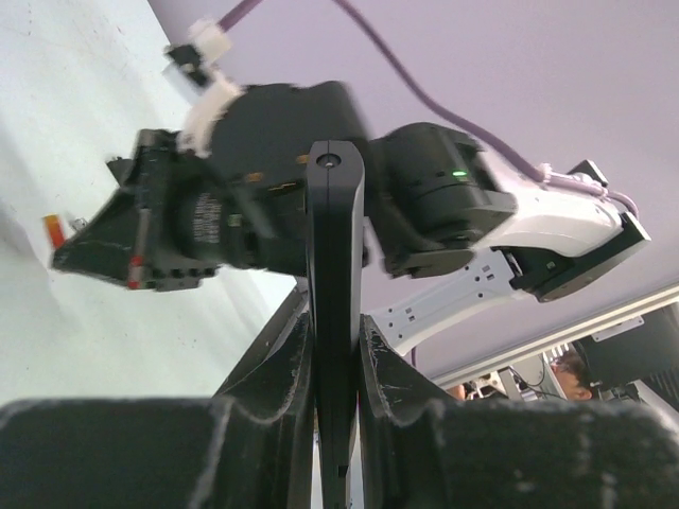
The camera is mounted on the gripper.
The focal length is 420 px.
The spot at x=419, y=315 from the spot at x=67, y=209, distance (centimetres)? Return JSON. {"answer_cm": 37.2}
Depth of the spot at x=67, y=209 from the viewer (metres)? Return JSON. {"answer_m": 0.343}
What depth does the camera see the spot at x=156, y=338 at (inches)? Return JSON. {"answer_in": 14.9}
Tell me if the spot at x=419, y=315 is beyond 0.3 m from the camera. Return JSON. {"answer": true}
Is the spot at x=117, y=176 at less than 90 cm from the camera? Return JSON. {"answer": true}
